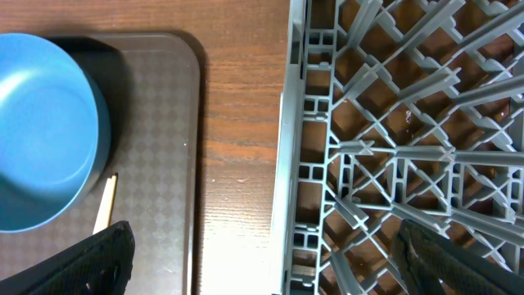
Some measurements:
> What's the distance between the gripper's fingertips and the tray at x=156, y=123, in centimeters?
23.9
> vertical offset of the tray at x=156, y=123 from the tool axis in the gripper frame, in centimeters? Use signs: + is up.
-2.8
